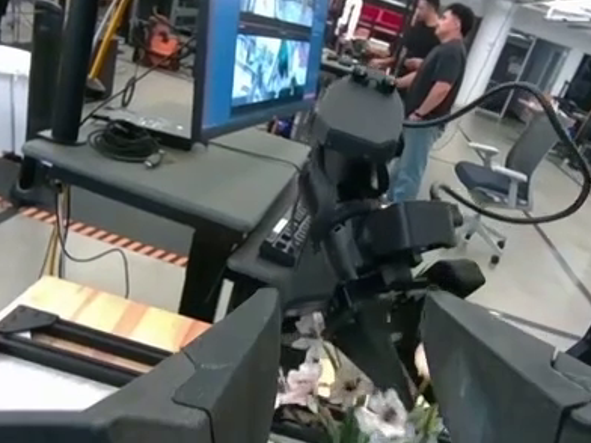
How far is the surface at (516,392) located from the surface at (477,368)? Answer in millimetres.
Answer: 12mm
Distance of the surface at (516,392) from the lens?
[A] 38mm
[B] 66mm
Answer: [B]
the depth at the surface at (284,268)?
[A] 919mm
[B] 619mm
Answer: [A]
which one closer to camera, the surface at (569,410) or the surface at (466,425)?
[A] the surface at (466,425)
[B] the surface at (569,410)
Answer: [B]
